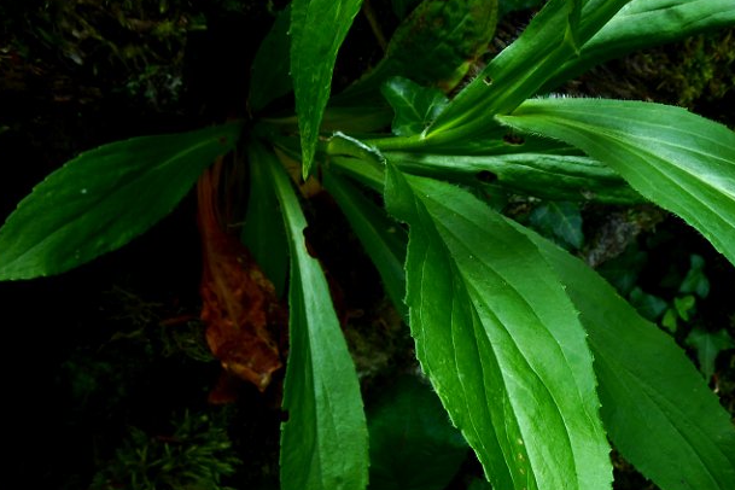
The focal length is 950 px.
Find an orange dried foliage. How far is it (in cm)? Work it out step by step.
Position in the image: (235, 299)
Edge pixels: (206, 171), (260, 389)
Apparent size = √((260 - 206)² + (389 - 171)²) = 225 px
Physical size ≈ 6.2 cm
Depth = focal length · physical size / apparent size = 950 · 6.2 / 225 = 26.2 cm
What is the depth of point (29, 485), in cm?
28.8
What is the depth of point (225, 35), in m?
0.264
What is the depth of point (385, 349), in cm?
31.2
